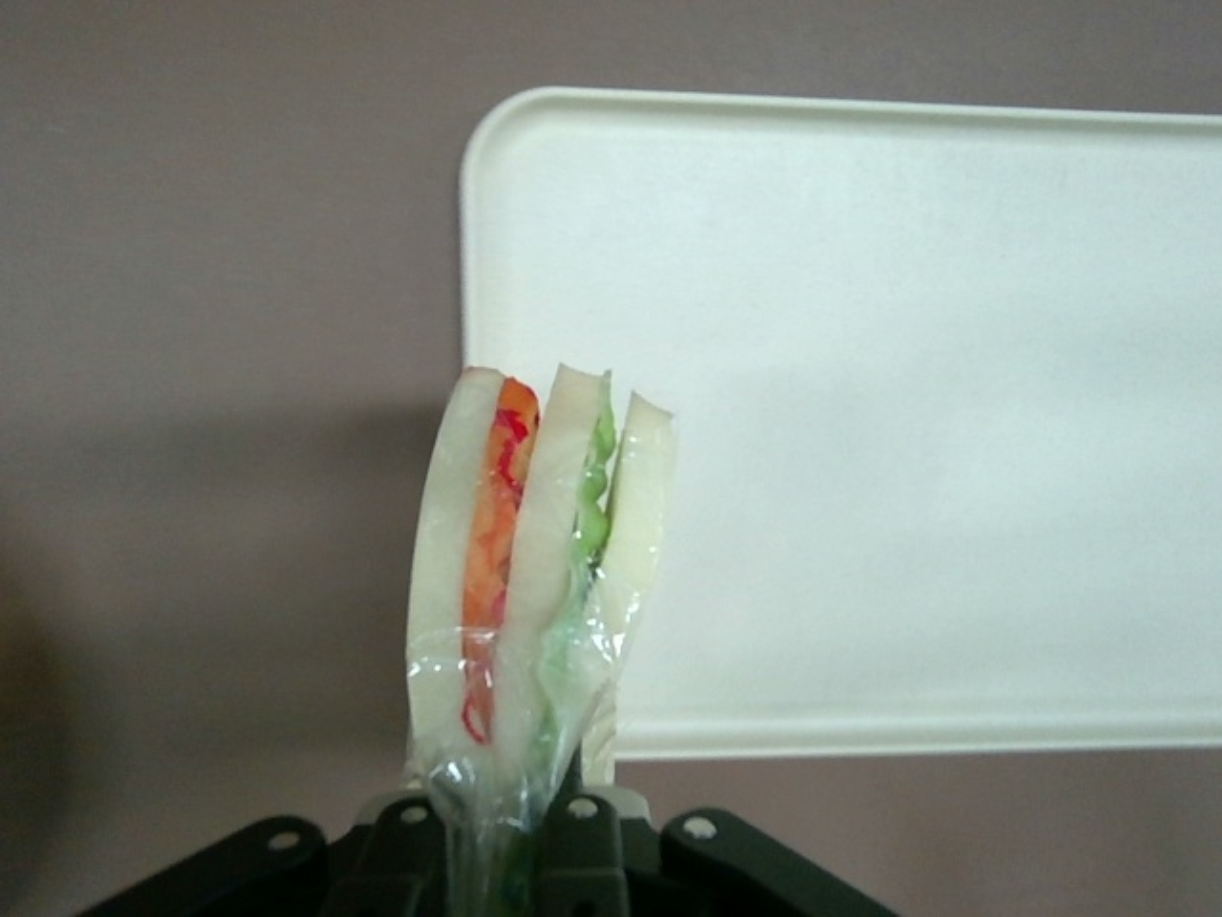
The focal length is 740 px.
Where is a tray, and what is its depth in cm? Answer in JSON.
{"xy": [900, 365], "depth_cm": 30.4}
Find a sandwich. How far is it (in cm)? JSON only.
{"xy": [535, 575], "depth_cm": 13.6}
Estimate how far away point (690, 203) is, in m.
0.286
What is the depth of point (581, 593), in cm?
13.7
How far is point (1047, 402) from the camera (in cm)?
31.2
